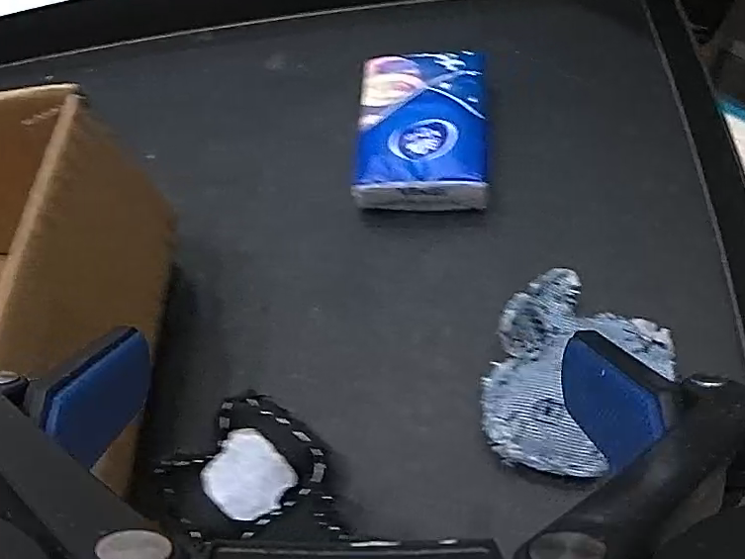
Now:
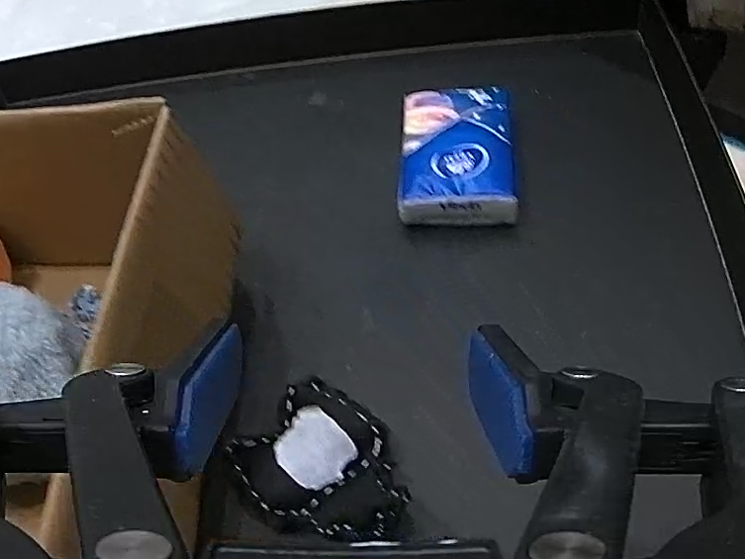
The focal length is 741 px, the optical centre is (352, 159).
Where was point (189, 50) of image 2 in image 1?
[139, 11]
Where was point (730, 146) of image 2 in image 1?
[734, 120]
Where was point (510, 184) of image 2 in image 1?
[479, 165]
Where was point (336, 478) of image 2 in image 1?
[271, 508]
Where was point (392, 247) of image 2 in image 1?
[347, 236]
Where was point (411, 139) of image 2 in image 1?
[370, 112]
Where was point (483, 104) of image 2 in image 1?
[453, 70]
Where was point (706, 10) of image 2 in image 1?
out of view
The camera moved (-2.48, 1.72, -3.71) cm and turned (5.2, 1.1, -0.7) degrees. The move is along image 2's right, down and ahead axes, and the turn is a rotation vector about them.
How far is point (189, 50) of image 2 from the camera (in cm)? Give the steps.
Same point in image 1: (139, 11)
Lens distortion: too large to triangulate
Depth by eye ~ 41.3 cm
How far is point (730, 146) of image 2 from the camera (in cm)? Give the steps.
Same point in image 1: (734, 120)
Lens distortion: too large to triangulate
Depth by eye ~ 32.5 cm
